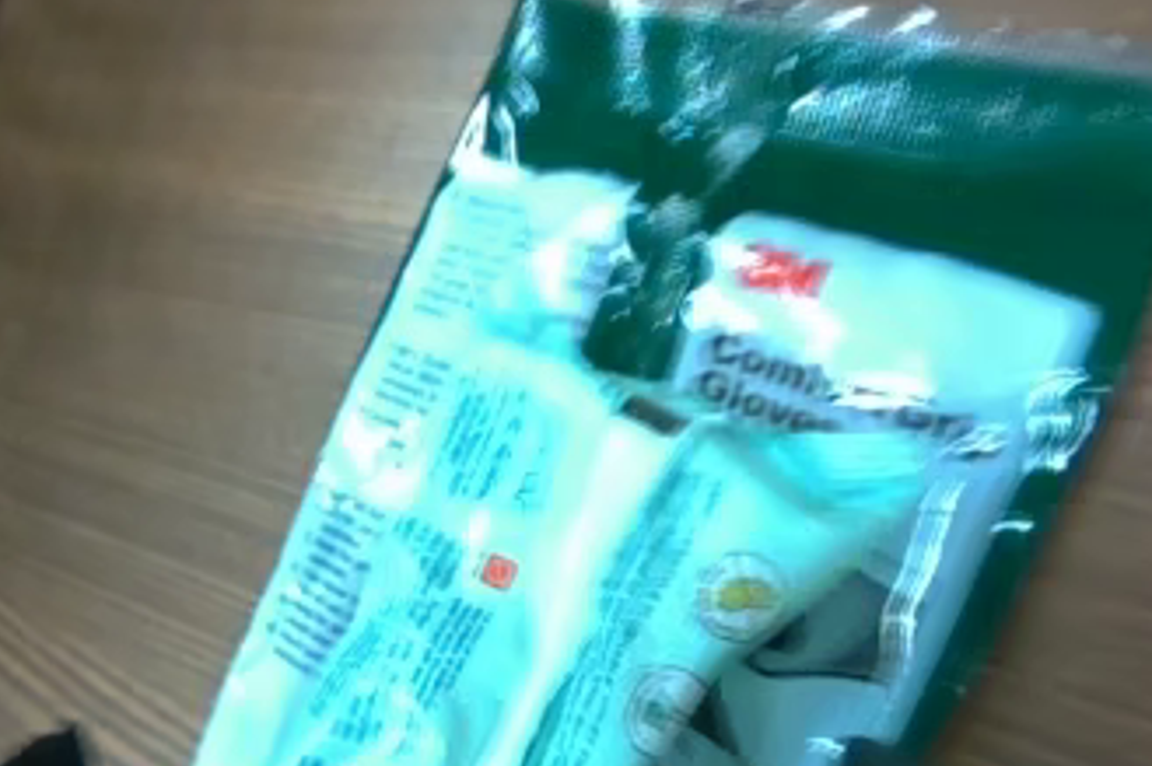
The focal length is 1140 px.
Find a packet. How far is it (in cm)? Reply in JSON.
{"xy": [814, 208], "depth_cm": 19.8}
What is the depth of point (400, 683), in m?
0.19
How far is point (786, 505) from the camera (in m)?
0.16
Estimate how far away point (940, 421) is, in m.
0.17
